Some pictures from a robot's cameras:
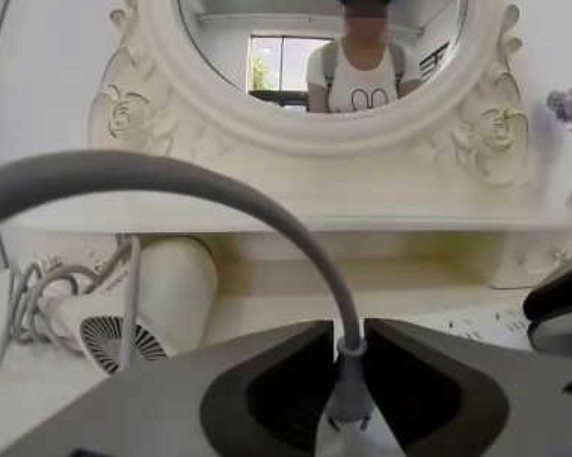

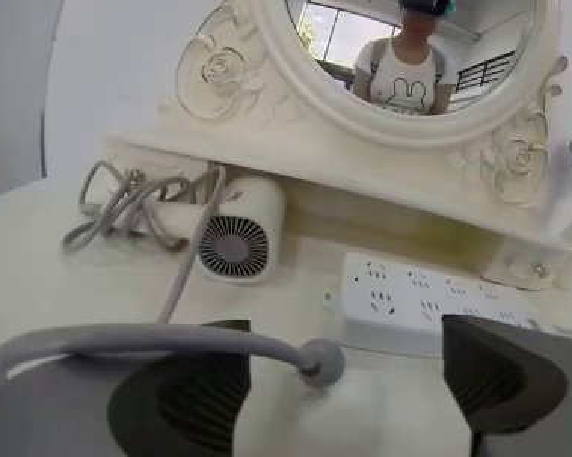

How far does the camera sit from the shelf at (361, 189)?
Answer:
about 0.228 metres
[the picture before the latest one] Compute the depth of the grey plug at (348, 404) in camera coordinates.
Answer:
about 0.103 metres
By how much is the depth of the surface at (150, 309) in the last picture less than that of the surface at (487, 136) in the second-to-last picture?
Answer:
0.053 metres
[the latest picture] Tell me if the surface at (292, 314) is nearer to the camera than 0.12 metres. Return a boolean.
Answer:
false
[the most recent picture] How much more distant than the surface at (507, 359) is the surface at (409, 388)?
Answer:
about 0.070 metres
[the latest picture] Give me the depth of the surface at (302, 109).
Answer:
about 0.311 metres
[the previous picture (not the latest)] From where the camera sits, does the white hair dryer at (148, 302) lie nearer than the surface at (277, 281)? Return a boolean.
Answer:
true
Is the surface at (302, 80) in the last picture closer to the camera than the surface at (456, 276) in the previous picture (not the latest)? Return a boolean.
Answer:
false
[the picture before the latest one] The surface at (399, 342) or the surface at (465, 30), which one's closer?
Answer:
the surface at (399, 342)
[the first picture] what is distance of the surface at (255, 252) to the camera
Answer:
about 0.306 metres
